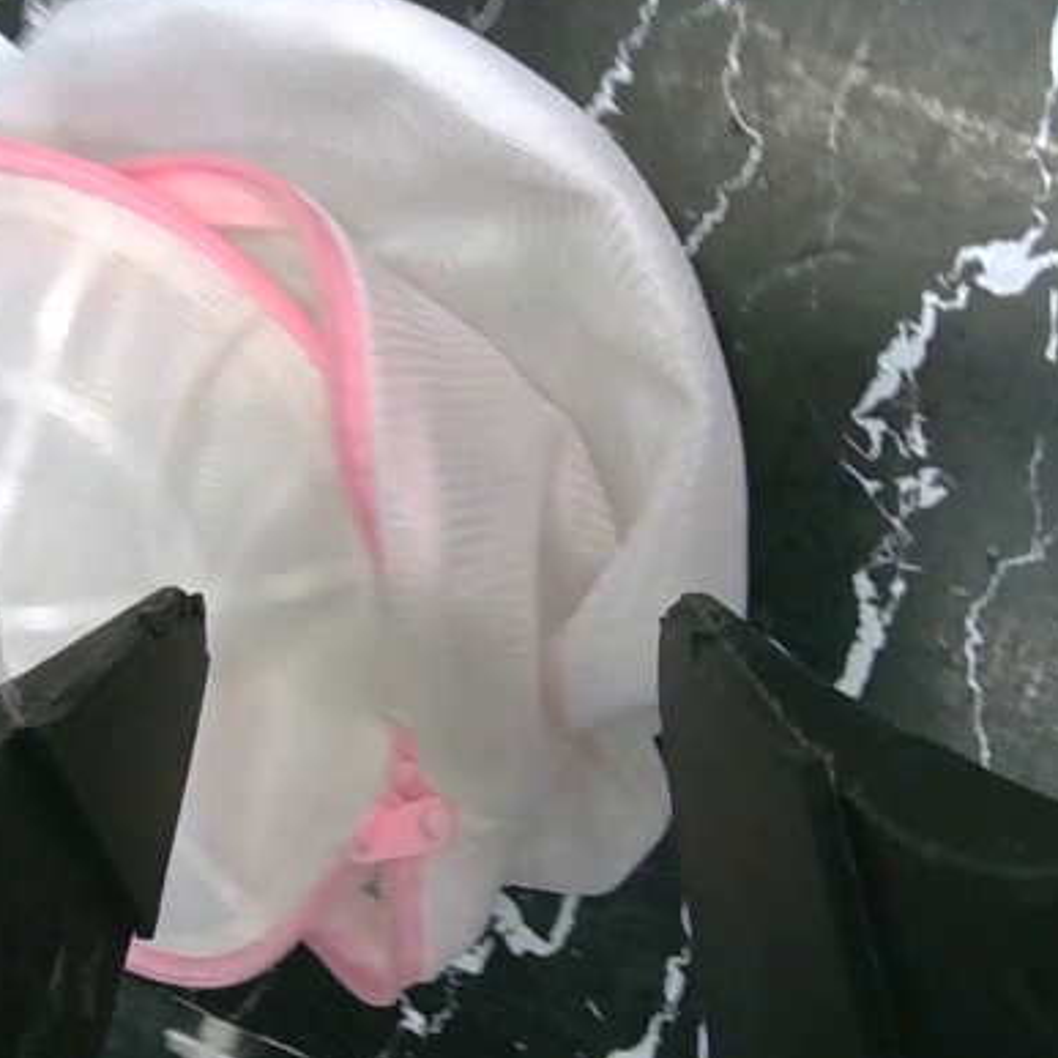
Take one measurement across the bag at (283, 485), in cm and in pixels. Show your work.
Real span: about 15.9 cm
Edges: (38, 29), (500, 889)
Span in the image = sqrt((500 - 38)^2 + (889 - 29)^2) = 976 px
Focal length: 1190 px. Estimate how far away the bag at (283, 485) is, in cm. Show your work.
Depth = focal length * real span / span in the image = 1190 * 15.9 / 976 = 19.4 cm
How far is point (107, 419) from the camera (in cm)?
19.2
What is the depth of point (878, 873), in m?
0.067
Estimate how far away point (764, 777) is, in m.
0.092
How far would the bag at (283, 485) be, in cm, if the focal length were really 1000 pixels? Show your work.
Depth = focal length * real span / span in the image = 1000 * 15.9 / 976 = 16.3 cm
